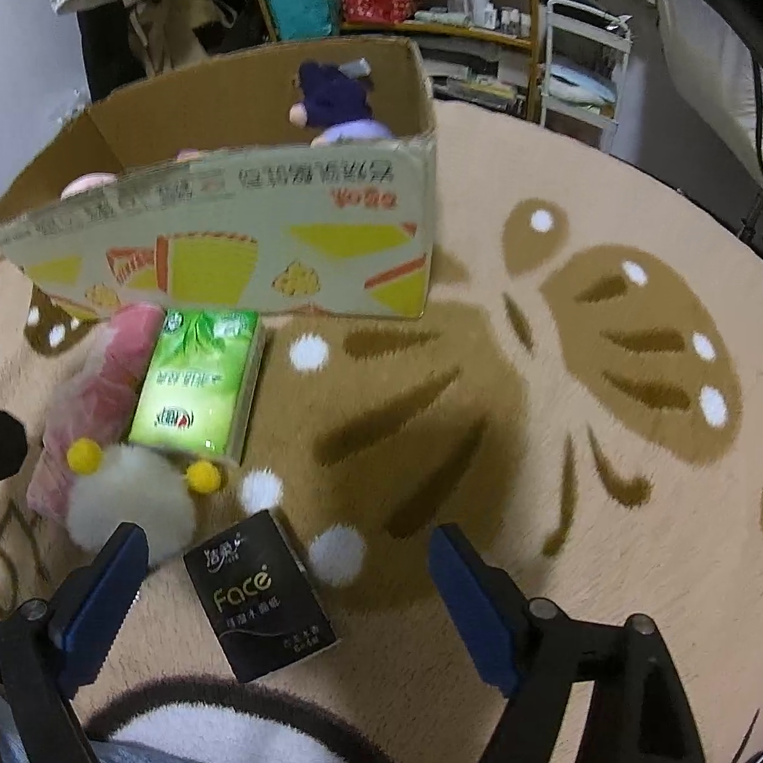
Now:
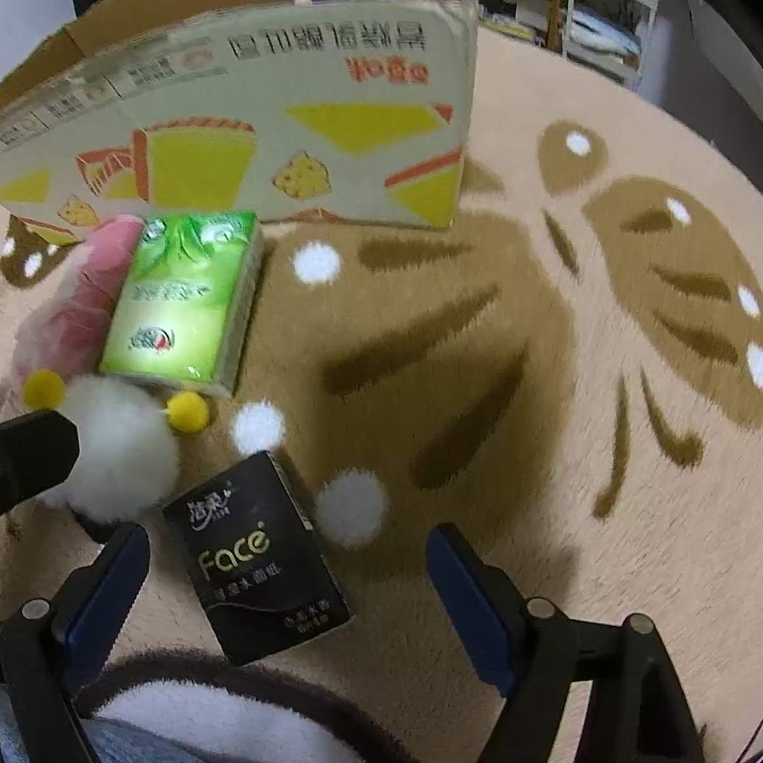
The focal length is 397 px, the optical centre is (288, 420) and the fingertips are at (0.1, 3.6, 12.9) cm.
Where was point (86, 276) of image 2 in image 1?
[113, 356]
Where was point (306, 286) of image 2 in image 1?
[300, 373]
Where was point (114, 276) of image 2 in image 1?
[137, 357]
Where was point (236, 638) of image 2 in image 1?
[243, 659]
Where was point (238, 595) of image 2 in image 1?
[245, 624]
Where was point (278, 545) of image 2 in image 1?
[278, 582]
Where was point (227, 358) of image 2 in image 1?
[236, 434]
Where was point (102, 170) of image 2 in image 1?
[128, 265]
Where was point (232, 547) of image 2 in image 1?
[241, 585]
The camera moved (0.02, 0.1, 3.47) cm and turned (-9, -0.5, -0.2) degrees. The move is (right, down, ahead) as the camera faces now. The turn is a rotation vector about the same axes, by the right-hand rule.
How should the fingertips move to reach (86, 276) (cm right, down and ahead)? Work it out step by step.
Same point in image 1: (113, 356)
Lens distortion: too large to triangulate
Depth ≈ 16.3 cm
Right of the camera ≈ -9.7 cm
Down from the camera ≈ -6.9 cm
From the fingertips = (right, down, depth) - fingertips = (-9.7, -6.9, 16.3) - (0.1, 3.6, 12.9) = (-9.8, -10.5, 3.4) cm
Between the fingers? no
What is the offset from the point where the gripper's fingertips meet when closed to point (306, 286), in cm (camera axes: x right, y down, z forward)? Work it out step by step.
Same point in image 1: (300, 373)
Lens distortion: too large to triangulate
Depth ≈ 15.9 cm
Right of the camera ≈ 0.7 cm
Down from the camera ≈ -5.6 cm
From the fingertips = (right, down, depth) - fingertips = (0.7, -5.6, 15.9) - (0.1, 3.6, 12.9) = (0.6, -9.2, 3.0) cm
Between the fingers? no
